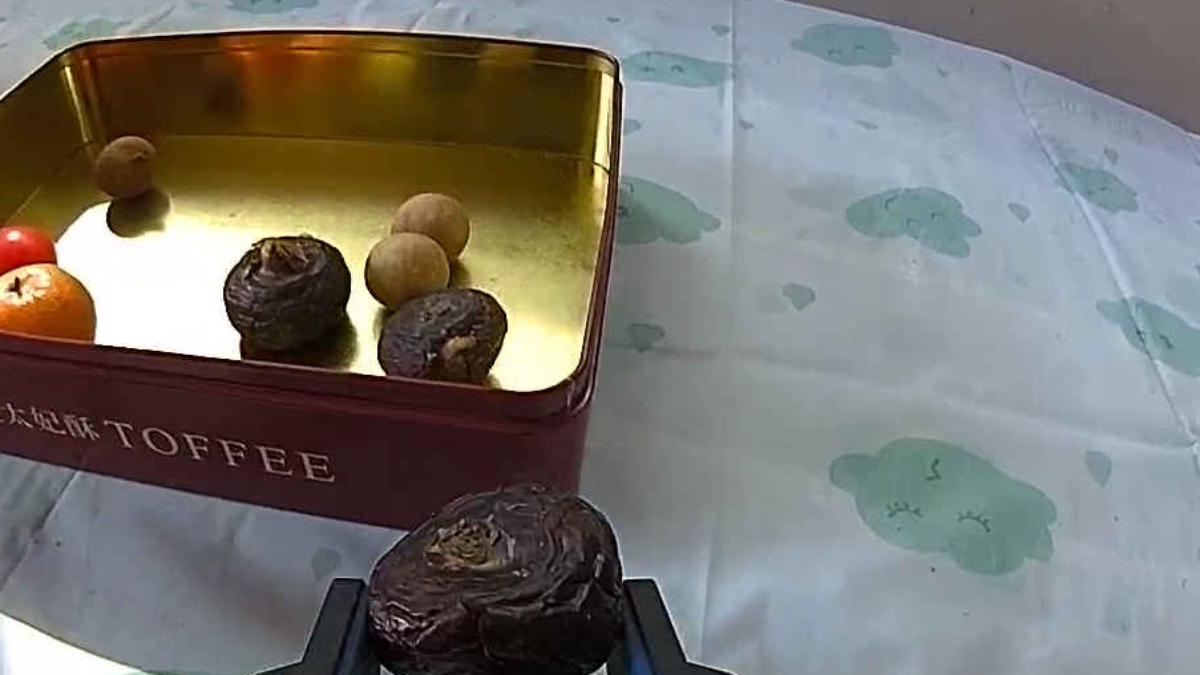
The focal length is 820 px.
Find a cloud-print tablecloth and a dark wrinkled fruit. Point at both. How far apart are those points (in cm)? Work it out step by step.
Cloud-print tablecloth: at (1093, 423), depth ≈ 22.3 cm
Dark wrinkled fruit: at (496, 587), depth ≈ 10.6 cm
Offset in the image plane ≈ 20.4 cm
Depth offset = 22.3 - 10.6 = 11.7 cm
Total distance = sqrt(offset in the image plane^2 + depth offset^2) = sqrt(20.4^2 + 11.7^2) = 23.5 cm
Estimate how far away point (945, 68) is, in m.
0.405
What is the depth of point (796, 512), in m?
0.202
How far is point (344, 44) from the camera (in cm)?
29.5
